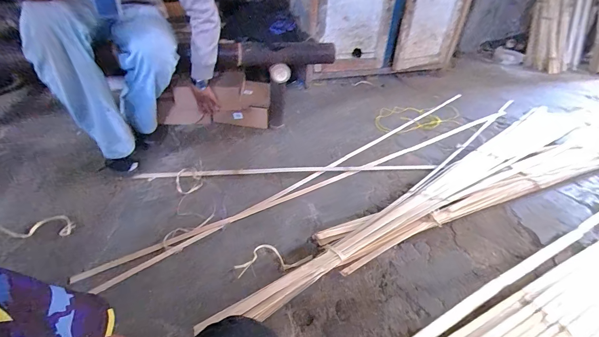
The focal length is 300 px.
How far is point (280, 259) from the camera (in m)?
0.82
